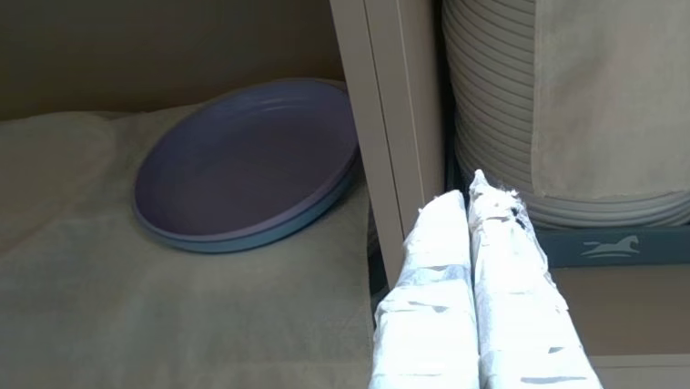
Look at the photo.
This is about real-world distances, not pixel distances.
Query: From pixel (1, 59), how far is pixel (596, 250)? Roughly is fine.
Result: about 26 inches
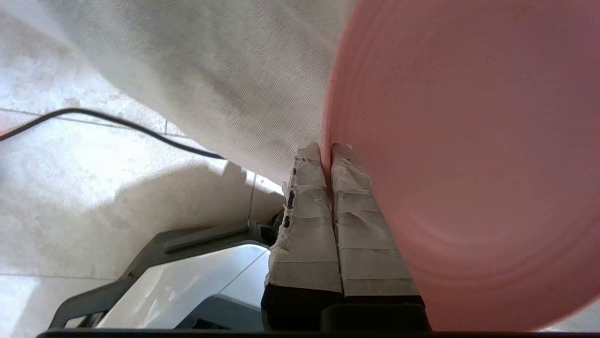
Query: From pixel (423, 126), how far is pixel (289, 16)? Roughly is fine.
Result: about 4 inches
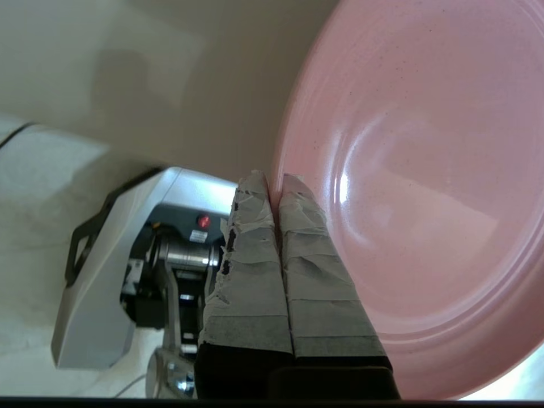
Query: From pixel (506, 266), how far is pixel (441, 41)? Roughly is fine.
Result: about 5 inches
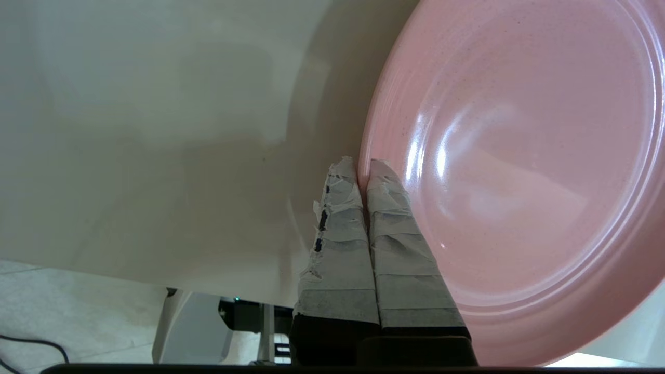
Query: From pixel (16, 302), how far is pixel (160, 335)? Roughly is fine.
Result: about 18 inches
